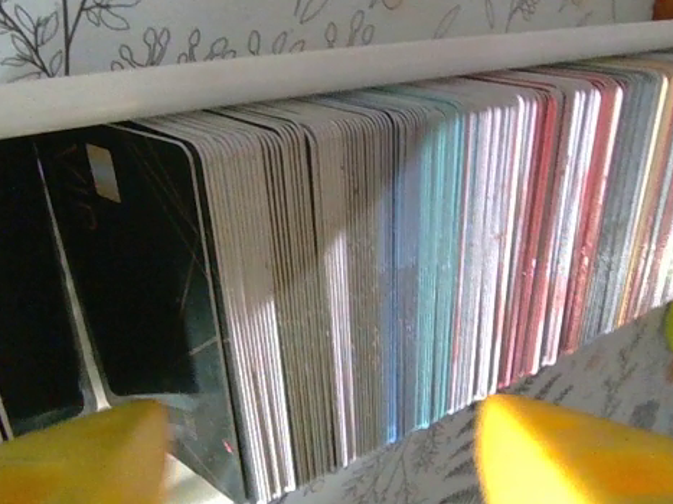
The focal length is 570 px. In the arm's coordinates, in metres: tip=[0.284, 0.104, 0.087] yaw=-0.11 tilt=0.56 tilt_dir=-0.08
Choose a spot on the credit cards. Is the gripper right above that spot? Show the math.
Credit cards: pixel (430, 268)
Where the gripper would land: (274, 366)
Gap right in the image ≈ 0.038 m
Gap up in the image ≈ 0.008 m
Image right, in the arm's axes = (cos(yaw), sin(yaw)) = (cos(-0.11), sin(-0.11)) = (0.994, -0.110)
Image up, in the arm's axes = (-sin(yaw), cos(yaw)) = (0.110, 0.994)
Move = gap right × image right + gap up × image up = 0.038 × (0.994, -0.110) + 0.008 × (0.110, 0.994) = (0.039, 0.004) m
New position = tip + move = (0.284, 0.104) + (0.039, 0.004) = (0.323, 0.108) m
Length of the move = √(0.039² + 0.004²) = 0.039 m
Lined up (within 0.02 m)? 0.039 ≥ 0.02, so no
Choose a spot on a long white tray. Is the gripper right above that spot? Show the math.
Long white tray: pixel (286, 74)
Where the gripper would land: (274, 366)
Gap right in the image ≈ 0.014 m
Gap up in the image ≈ 0.051 m
Image right, in the arm's axes = (cos(yaw), sin(yaw)) = (cos(-0.11), sin(-0.11)) = (0.994, -0.110)
Image up, in the arm's axes = (-sin(yaw), cos(yaw)) = (0.110, 0.994)
Move = gap right × image right + gap up × image up = 0.014 × (0.994, -0.110) + 0.051 × (0.110, 0.994) = (0.020, 0.049) m
New position = tip + move = (0.284, 0.104) + (0.020, 0.049) = (0.304, 0.153) m
Length of the move = √(0.020² + 0.049²) = 0.053 m
Lined up (within 0.02 m)? 0.053 ≥ 0.02, so no
